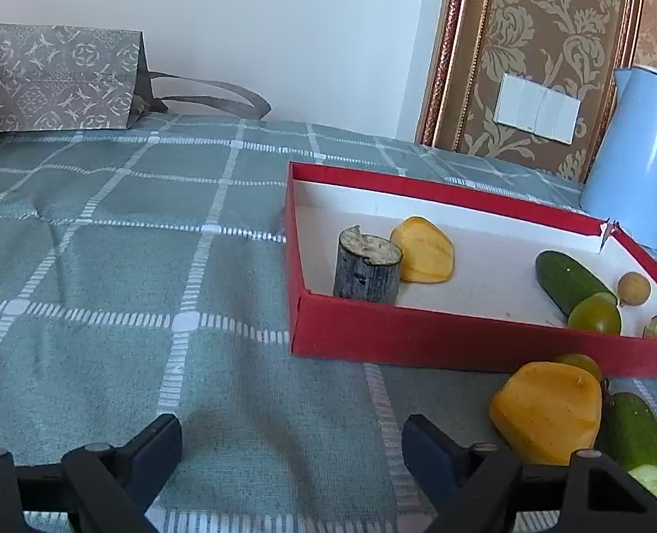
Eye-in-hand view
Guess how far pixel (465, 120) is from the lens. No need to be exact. 30 inches
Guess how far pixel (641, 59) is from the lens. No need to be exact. 30 inches
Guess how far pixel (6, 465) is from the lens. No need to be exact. 3 inches
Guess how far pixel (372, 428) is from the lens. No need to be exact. 7 inches
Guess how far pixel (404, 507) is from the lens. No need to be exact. 6 inches
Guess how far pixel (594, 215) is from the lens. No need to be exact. 22 inches
